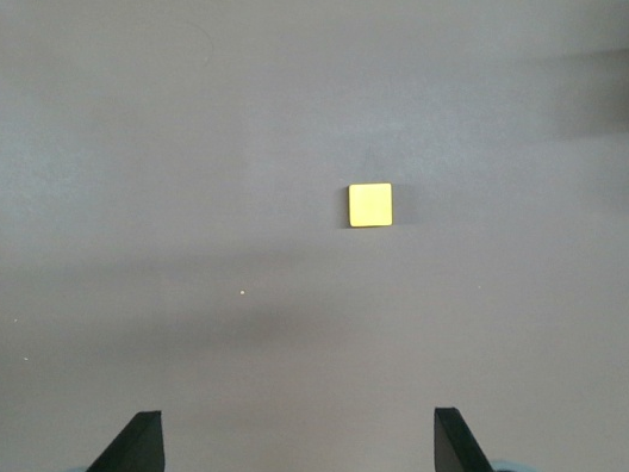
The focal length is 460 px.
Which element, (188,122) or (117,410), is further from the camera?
(117,410)

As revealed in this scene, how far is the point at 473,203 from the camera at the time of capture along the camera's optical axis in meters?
0.583

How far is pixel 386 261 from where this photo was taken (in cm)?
59.7

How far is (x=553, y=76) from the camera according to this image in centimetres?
56.1

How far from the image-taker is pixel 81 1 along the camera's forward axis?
582 millimetres

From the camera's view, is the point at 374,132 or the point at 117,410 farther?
the point at 117,410

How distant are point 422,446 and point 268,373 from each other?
0.235 m

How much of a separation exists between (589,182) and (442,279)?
8.70 inches

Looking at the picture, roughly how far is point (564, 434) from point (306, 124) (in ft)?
1.779

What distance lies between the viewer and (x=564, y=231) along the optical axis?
58.0cm

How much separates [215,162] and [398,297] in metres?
0.294

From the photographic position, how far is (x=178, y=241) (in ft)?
1.997

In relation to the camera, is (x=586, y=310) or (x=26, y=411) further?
(x=26, y=411)

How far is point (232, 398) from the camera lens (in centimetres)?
62.8

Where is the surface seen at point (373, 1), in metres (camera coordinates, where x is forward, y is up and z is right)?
(0.564, 0.284, 0.072)

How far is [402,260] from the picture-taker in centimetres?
59.6

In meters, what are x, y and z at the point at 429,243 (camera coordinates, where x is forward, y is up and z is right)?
(0.592, -0.010, 0.149)

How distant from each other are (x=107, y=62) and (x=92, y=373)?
0.412 m

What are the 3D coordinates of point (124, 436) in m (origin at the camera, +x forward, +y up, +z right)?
(0.132, -0.058, -0.055)

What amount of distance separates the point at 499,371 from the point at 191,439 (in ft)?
1.425

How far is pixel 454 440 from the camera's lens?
0.406ft
